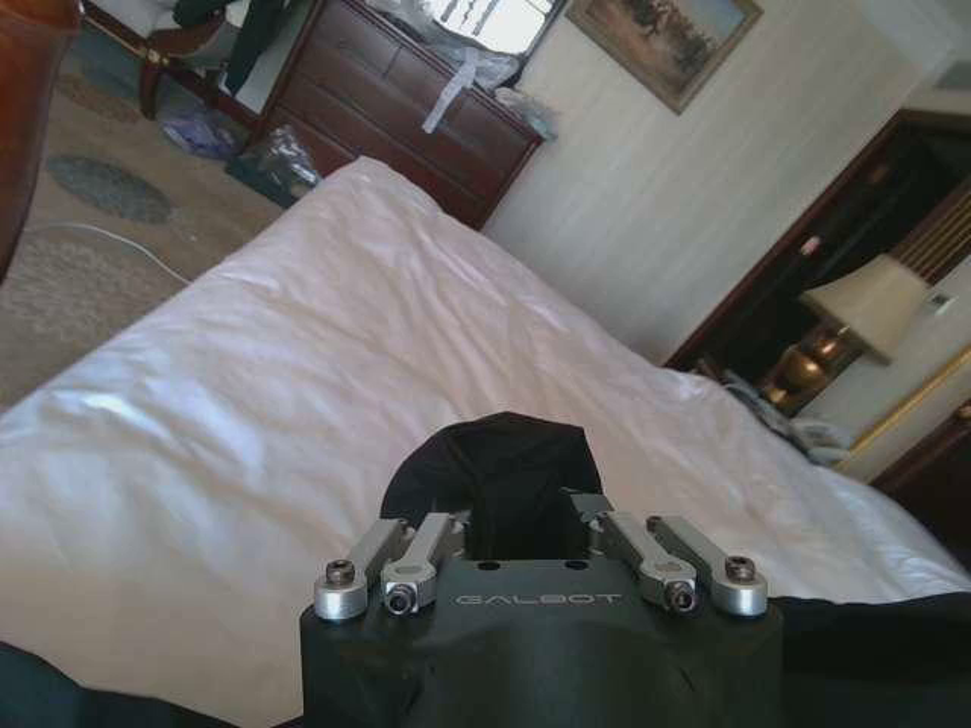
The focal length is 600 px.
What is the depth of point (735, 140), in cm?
332.5
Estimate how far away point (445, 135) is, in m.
2.83
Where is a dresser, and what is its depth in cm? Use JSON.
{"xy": [399, 125], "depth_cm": 279.7}
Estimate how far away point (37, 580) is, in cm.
31.7
